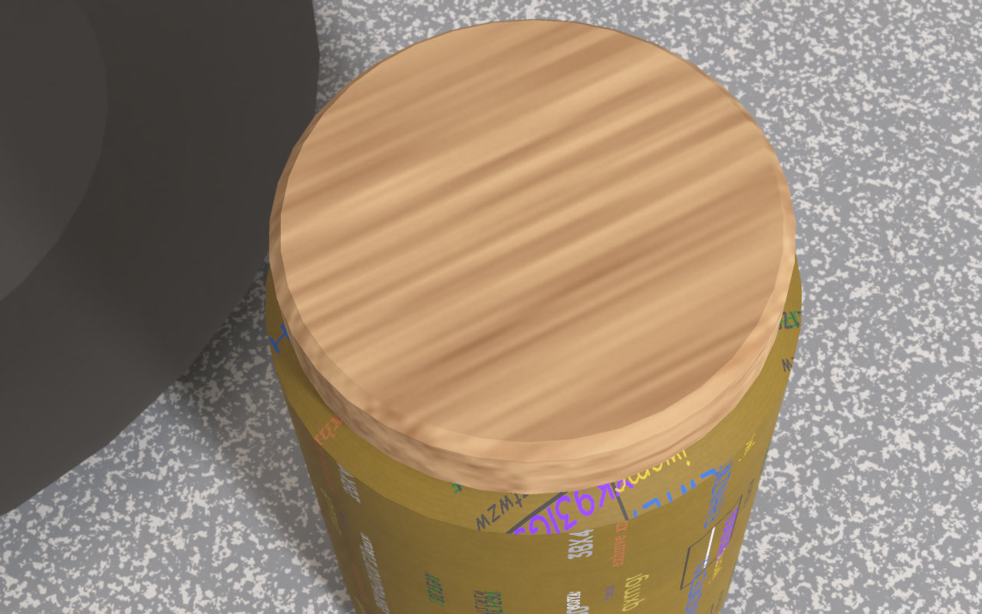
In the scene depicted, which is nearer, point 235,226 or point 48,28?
point 235,226

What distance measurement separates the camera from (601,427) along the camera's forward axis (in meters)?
0.213

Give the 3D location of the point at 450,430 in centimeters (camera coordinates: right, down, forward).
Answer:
(-0.5, 1.7, 21.4)

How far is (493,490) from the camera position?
0.223 metres

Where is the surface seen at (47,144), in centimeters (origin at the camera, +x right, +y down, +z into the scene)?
(-11.1, -4.1, 39.3)

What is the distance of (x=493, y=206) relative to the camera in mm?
232

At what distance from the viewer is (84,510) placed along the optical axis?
34.7 centimetres

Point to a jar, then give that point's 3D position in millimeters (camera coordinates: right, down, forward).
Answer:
[534, 323], at (6, 2, 222)

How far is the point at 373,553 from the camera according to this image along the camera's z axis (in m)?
0.260

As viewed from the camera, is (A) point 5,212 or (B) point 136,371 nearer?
(B) point 136,371

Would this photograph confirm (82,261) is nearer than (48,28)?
Yes

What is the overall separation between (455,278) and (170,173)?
0.171m

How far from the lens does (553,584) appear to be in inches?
9.66

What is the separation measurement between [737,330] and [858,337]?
0.150 metres

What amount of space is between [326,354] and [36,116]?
0.207 meters

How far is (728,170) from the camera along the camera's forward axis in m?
0.234

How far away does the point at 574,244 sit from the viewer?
228 mm
